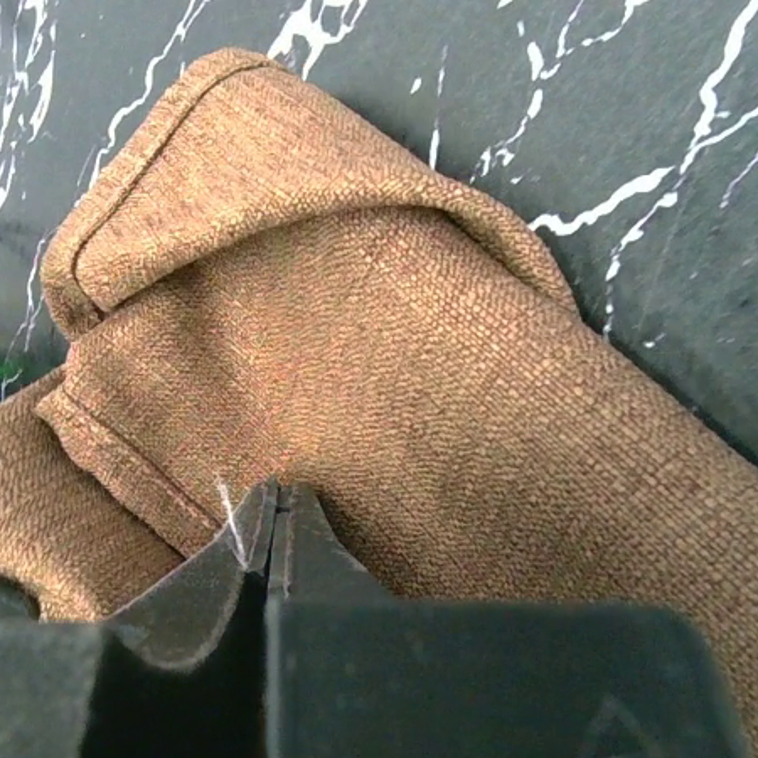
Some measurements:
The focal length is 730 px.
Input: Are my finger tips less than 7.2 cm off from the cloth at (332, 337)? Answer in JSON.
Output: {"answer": true}
